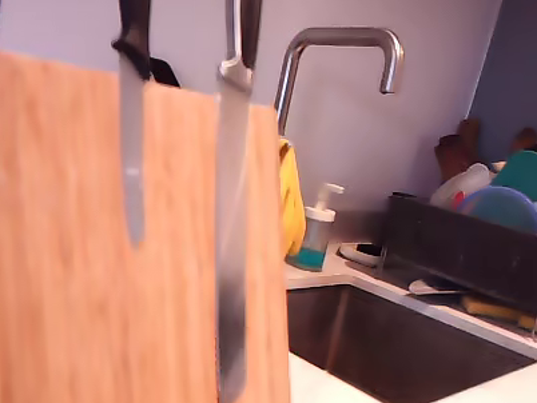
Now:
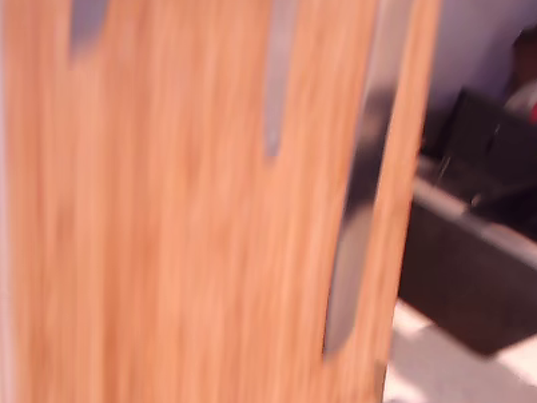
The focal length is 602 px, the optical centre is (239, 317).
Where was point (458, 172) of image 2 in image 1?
[396, 263]
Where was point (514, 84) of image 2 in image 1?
[444, 184]
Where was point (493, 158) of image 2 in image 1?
[423, 246]
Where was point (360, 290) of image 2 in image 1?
[246, 347]
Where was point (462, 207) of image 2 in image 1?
[407, 293]
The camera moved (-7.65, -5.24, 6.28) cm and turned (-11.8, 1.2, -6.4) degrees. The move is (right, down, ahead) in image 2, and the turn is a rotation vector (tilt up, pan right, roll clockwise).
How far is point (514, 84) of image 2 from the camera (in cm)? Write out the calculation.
Same point in image 1: (444, 184)
Lens distortion: small
Corrected for the turn = (444, 184) rotated by (11.8, -1.2, 6.4) degrees = (465, 73)
Parallax in x = 465 - 514 = -49 px
Pixels from centre = 465 - 239 = 226 px
Depth = (focal length * move right - pixels from centre * move ahead) / parallax = (602 * (-7.65) - 226 * 6.28) / (-49) = (-4605.3 - 1419.28) / (-49) = -6024.58 / (-49) = 123.0 cm
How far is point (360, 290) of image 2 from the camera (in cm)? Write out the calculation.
Same point in image 1: (246, 347)
Lens distortion: small
Corrected for the turn = (246, 347) rotated by (11.8, -1.2, 6.4) degrees = (237, 222)
Parallax in x = 237 - 360 = -123 px
Pixels from centre = 237 - 239 = -2 px
Depth = (focal length * move right - pixels from centre * move ahead) / parallax = (602 * (-7.65) - (-2) * 6.28) / (-123) = (-4605.3 - (-12.56)) / (-123) = -4592.74 / (-123) = 37.3 cm
